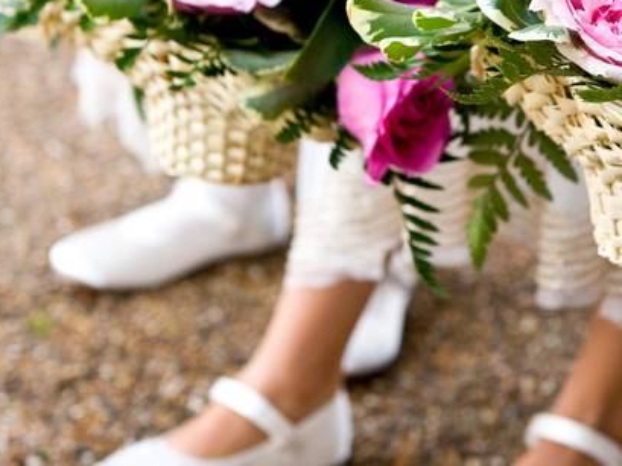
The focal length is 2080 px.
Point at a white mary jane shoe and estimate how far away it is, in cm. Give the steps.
Location: (175, 236)
Endpoints: (53, 267), (288, 206)
Size in pixels = sqrt((288 - 53)^2 + (267 - 206)^2) = 243 px
Real size: about 14.9 cm
Depth = focal length * real size / size in pixels = 2080 * 14.9 / 243 = 127.5 cm
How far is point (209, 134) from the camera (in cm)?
92.0
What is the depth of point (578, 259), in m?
1.008
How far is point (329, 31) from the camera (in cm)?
86.4
